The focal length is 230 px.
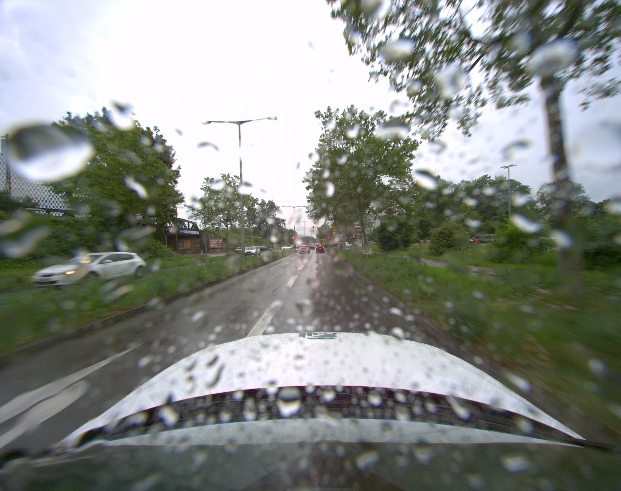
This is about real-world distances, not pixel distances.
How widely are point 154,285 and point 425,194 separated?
237 ft

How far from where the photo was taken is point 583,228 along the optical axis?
9871mm

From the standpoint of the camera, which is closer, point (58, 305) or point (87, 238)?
point (58, 305)

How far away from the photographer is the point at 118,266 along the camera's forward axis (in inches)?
446

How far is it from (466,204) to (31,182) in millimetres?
109018

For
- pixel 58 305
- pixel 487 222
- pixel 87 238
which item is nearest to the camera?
pixel 58 305

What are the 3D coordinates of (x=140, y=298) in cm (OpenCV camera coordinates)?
(-437, 134, 584)

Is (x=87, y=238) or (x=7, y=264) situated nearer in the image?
(x=7, y=264)

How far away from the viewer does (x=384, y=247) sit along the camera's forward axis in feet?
117

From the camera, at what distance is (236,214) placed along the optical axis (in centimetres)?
3313

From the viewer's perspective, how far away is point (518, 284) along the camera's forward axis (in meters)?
5.45

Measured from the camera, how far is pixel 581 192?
7249cm

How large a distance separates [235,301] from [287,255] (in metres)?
25.4

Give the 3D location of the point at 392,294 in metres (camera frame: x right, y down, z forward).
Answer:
(2.11, 1.35, 6.35)

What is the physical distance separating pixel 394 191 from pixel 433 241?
8.99 metres

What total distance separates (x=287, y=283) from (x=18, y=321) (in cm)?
673

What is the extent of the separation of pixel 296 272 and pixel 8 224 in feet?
101

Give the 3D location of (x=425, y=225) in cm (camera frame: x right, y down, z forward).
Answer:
(2223, -358, 4658)

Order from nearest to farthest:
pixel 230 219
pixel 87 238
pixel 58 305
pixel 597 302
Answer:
pixel 597 302 → pixel 58 305 → pixel 87 238 → pixel 230 219

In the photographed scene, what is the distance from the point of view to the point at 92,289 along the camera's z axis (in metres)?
5.10

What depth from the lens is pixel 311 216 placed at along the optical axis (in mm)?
46111

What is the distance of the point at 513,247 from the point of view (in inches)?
527
